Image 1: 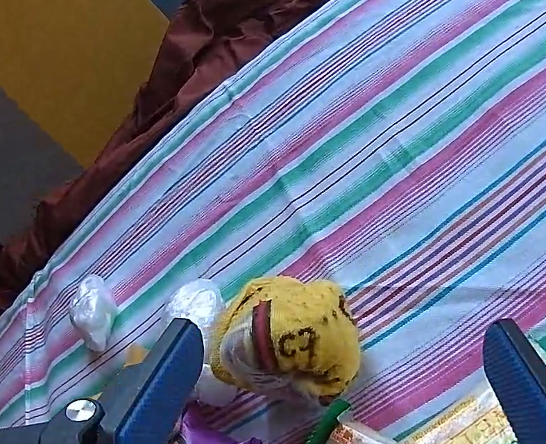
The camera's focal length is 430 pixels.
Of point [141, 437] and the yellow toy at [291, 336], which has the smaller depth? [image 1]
Point [141, 437] is closest.
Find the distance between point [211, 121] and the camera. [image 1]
The camera is 37.4 cm from point [211, 121].
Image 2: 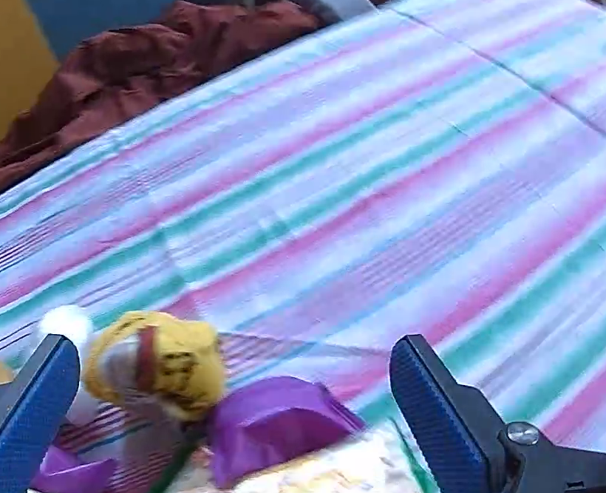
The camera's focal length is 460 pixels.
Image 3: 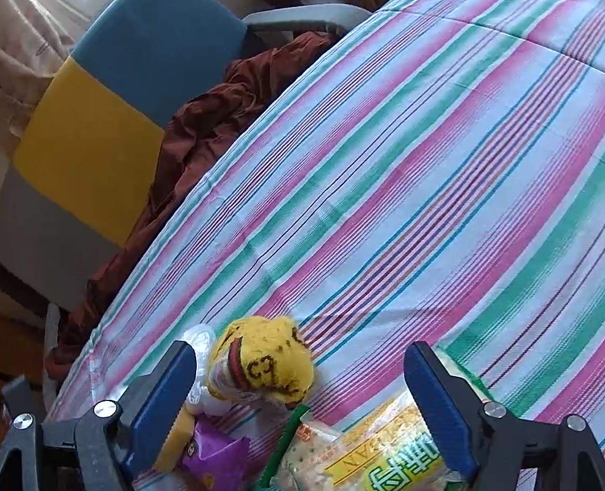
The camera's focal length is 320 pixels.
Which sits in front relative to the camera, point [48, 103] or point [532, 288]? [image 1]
Point [532, 288] is closest.
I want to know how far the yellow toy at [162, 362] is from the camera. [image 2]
It's about 18.8 cm away.
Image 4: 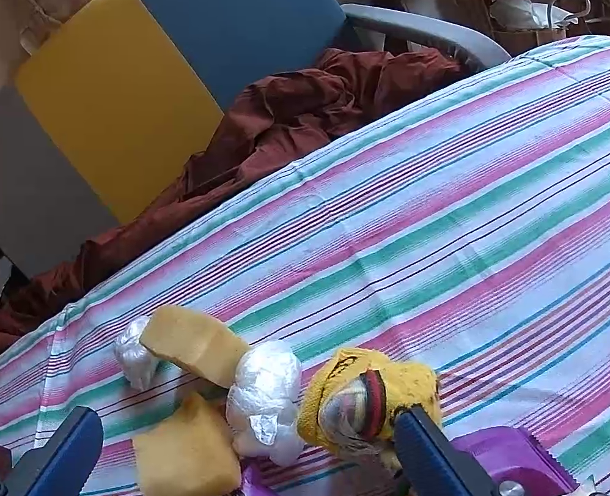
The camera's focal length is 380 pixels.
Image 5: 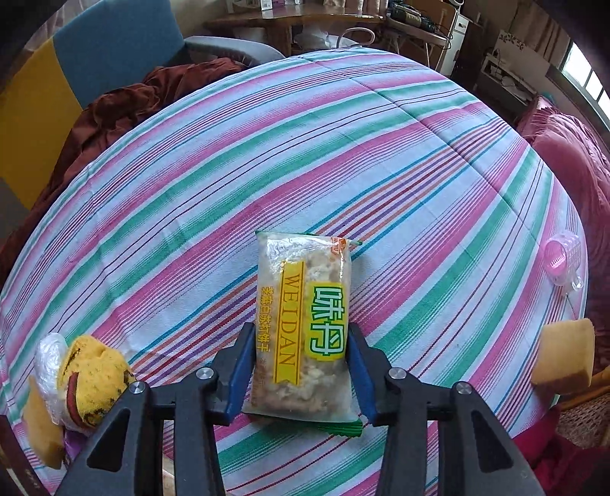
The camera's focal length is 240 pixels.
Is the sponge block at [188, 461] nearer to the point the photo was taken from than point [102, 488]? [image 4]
Yes.
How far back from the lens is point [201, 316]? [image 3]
Looks like 28.1 cm.
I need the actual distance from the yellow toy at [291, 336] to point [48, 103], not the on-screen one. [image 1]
It's about 89.4 cm.
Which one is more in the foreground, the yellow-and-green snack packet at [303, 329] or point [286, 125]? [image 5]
The yellow-and-green snack packet at [303, 329].
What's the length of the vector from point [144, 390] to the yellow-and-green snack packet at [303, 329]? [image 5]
Just about 7.2 cm.
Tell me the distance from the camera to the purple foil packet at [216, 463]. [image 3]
Maybe 16.7 cm.
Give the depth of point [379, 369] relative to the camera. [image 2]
About 22.0 cm.
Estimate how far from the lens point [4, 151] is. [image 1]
About 87.4 cm.
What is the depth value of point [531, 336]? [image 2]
About 21.2 cm.
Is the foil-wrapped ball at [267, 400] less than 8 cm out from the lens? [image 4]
No.
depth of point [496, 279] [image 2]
It's 23.8 cm away.
